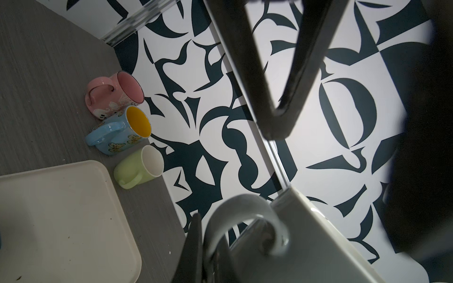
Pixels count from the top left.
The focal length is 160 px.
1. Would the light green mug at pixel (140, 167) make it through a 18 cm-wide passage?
Yes.
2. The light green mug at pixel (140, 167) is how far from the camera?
37.7 cm.
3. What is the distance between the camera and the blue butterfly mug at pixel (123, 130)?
36.5 cm.
